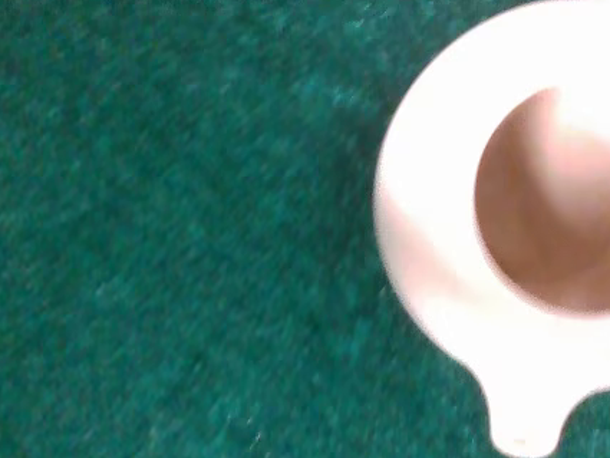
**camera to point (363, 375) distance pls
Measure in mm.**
207 mm

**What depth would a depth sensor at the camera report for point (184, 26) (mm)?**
217 mm

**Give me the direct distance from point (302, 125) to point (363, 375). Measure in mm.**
62 mm

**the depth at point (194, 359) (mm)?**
211 mm

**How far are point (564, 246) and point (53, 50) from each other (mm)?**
133 mm

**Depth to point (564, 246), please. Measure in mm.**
203 mm

